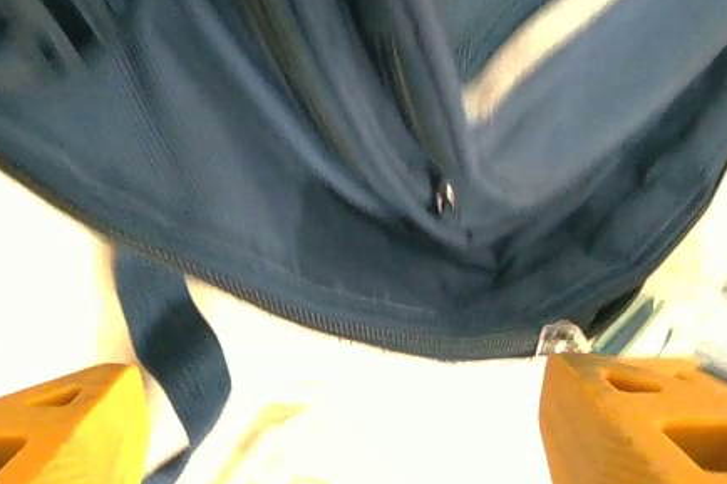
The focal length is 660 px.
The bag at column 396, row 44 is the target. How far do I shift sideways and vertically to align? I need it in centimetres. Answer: 1.2 cm right; 3.3 cm up
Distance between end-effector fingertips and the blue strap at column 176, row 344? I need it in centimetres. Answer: 11.1 cm
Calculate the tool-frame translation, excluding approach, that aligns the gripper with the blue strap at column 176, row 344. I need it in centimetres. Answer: 4.7 cm left; 6.4 cm down
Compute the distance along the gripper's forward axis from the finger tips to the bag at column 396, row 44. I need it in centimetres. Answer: 5.9 cm
